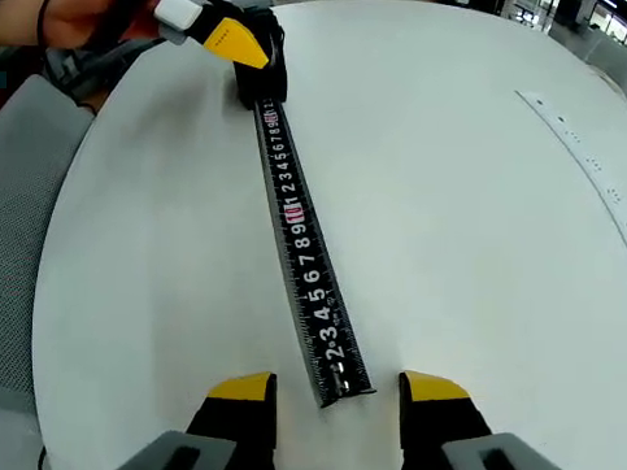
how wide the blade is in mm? 26
